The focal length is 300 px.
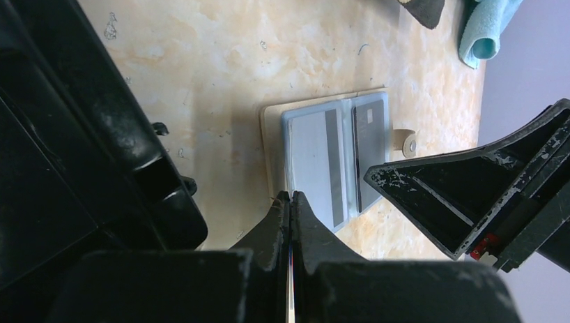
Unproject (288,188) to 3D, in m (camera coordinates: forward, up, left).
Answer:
(0.186, -0.016, -0.002)

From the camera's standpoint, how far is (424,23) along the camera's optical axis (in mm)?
255

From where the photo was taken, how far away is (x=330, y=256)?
0.239 ft

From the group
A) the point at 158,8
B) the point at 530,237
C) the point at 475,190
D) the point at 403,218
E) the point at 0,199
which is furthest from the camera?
the point at 403,218

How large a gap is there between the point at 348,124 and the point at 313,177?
2.04 inches

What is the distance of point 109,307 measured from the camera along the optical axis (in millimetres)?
30

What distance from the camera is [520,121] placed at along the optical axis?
548mm

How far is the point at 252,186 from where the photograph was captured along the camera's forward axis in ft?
0.577

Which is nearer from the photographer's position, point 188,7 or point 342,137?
point 188,7

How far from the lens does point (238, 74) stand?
162 millimetres

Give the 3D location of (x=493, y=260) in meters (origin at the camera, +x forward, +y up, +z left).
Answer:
(0.162, -0.055, -0.115)

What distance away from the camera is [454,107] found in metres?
0.427

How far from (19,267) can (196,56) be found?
4.20 inches

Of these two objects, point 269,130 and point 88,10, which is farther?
point 269,130

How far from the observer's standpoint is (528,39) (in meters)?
0.543

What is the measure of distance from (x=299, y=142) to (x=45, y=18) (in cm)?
13.7

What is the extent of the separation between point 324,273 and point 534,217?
16.7 cm

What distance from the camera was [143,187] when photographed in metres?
0.085

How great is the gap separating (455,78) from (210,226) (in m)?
0.412

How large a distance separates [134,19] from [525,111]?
2.164ft

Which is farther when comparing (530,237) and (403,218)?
(403,218)

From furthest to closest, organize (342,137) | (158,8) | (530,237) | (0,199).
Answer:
(342,137) → (530,237) → (158,8) → (0,199)

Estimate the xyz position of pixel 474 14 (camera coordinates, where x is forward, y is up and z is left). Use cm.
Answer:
(39.2, 19.7, -25.4)
